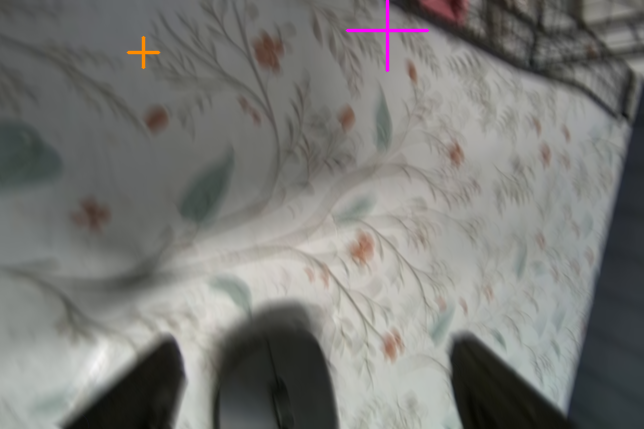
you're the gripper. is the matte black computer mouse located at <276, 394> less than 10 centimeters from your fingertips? Yes.
